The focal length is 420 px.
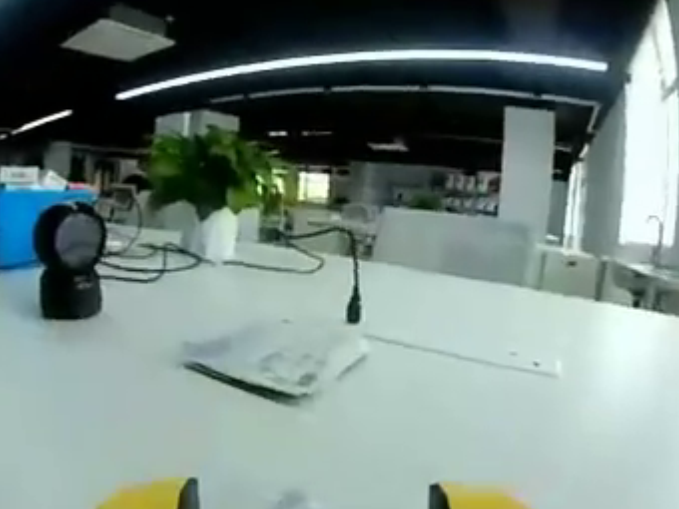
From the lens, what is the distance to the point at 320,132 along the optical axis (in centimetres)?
543.0

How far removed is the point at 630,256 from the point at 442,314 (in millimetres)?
3136

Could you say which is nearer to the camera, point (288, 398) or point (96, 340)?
point (288, 398)

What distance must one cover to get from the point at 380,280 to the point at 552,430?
0.59 metres

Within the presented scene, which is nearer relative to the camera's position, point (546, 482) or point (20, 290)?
point (546, 482)

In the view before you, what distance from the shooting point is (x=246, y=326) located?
44.1cm

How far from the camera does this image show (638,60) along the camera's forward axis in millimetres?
2823

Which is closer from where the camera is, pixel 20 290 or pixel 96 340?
pixel 96 340

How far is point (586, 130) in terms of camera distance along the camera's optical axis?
5.05 m

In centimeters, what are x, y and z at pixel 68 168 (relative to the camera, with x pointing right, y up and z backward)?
(-380.2, 128.4, -503.6)

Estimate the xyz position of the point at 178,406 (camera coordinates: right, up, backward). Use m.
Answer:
(-0.116, -0.108, -0.276)

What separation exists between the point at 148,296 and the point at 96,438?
14.50 inches

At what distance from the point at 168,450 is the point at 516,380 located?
31.9 centimetres

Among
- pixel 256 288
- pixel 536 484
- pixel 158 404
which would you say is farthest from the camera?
pixel 256 288

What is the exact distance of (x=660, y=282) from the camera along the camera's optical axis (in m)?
1.25

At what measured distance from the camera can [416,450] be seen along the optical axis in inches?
9.85

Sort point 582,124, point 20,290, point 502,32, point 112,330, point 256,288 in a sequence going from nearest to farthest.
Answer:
1. point 112,330
2. point 20,290
3. point 256,288
4. point 502,32
5. point 582,124

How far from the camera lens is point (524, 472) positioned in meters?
0.22

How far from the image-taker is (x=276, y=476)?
212 millimetres

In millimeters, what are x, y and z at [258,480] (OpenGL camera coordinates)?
(-44, -123, -206)

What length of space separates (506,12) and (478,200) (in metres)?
2.72

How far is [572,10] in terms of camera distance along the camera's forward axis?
2575 mm

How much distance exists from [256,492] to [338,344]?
21.6cm
